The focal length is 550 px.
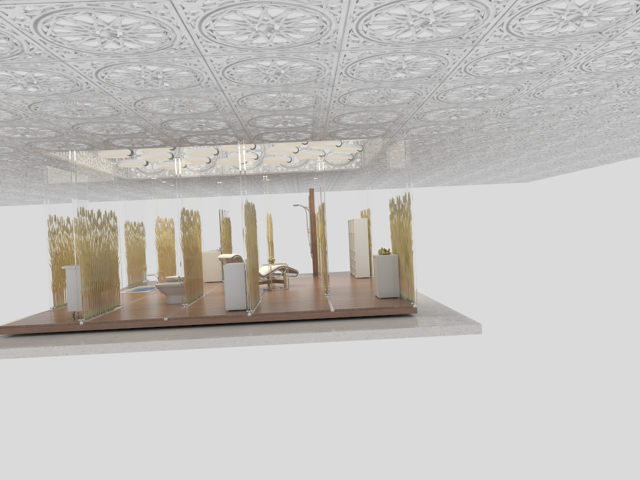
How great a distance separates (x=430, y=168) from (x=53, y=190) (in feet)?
31.1

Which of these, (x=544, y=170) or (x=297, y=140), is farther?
(x=544, y=170)

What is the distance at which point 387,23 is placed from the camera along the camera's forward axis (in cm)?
439

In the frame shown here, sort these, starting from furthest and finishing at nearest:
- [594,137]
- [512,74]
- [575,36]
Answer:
1. [594,137]
2. [512,74]
3. [575,36]

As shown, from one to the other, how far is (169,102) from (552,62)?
169 inches

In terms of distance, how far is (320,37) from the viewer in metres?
4.63

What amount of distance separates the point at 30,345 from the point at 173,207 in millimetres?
7216

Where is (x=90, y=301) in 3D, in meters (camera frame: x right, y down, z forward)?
(-3.53, 0.95, 8.53)

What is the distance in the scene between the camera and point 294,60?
524cm

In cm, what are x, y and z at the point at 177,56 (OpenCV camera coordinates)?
(-127, -164, 495)

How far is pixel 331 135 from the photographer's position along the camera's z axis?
9.37 meters

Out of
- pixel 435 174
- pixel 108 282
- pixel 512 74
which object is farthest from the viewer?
pixel 435 174

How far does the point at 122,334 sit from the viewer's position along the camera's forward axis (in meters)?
7.97

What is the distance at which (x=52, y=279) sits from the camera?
10109 mm

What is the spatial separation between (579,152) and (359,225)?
18.2 ft

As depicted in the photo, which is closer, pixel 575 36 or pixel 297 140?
pixel 575 36

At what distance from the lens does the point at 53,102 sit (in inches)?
249

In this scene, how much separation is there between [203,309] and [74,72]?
4.74m

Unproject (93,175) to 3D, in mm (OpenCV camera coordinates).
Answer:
(-3638, -1039, 8901)

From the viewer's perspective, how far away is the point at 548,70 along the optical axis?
596 centimetres

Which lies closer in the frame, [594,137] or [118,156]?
[594,137]

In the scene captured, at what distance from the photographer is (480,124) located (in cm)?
899

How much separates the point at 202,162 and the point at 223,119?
629cm
